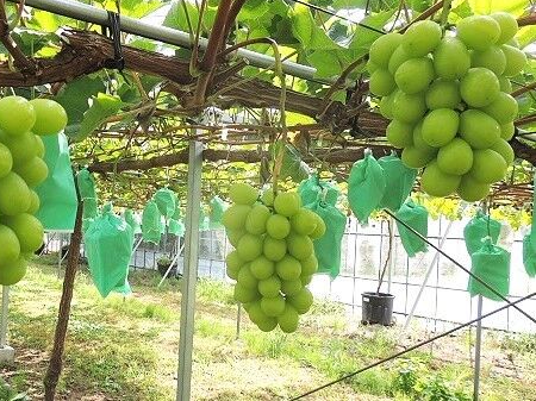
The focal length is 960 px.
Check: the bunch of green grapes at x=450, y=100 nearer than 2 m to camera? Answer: yes
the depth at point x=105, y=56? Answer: 1.24 m
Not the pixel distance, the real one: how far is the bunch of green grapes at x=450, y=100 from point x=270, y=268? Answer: 0.42 m
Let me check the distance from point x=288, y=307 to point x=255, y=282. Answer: 0.06 m
